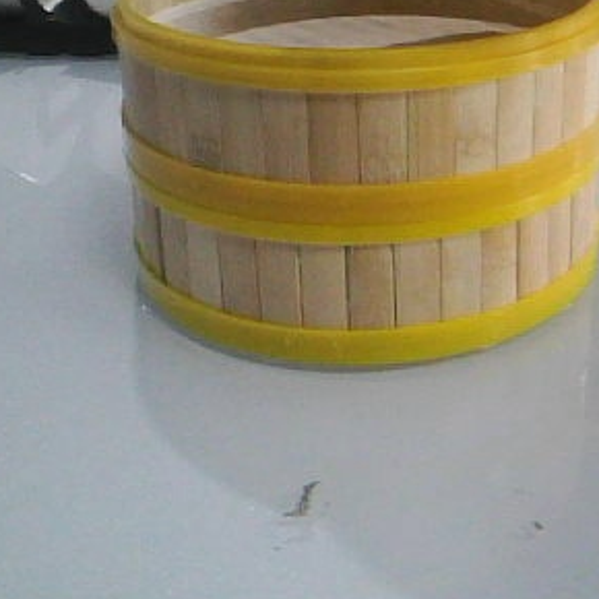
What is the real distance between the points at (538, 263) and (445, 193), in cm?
6.0
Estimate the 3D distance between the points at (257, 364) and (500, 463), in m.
0.111
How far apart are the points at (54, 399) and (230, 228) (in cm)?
9.4
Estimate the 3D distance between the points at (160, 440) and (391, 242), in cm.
11.0
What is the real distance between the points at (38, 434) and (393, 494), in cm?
13.4
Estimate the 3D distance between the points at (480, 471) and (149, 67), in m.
0.194
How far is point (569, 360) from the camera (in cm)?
41.1
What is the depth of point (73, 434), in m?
0.369
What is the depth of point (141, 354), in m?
0.417
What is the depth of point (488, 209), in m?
0.390
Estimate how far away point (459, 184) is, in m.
0.380
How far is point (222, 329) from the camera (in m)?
0.407
